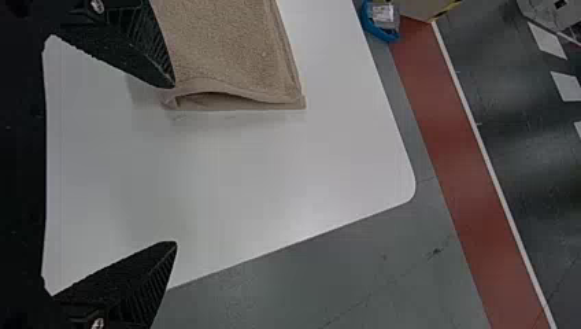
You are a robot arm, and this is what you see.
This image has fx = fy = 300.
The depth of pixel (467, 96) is 274.2 cm.
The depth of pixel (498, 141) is 282.0 cm.
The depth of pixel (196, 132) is 27.4 cm.
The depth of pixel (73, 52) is 23.5 cm.
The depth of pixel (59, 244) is 19.7 cm.
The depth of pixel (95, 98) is 23.5 cm.
